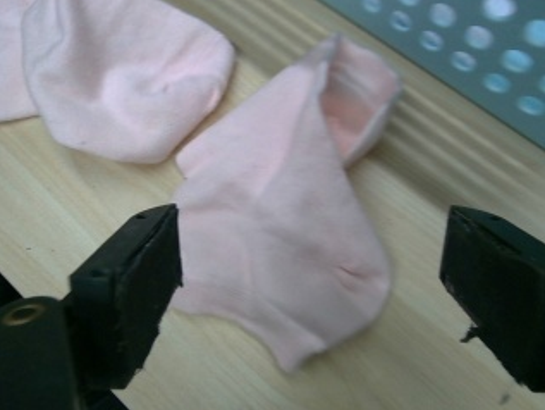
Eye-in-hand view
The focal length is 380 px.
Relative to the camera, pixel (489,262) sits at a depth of 78 mm.
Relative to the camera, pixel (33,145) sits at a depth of 190 mm.
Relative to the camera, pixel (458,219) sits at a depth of 89 mm.
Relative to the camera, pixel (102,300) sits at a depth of 64 mm.
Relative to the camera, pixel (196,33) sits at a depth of 175 mm.
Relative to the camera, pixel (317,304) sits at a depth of 155 mm.
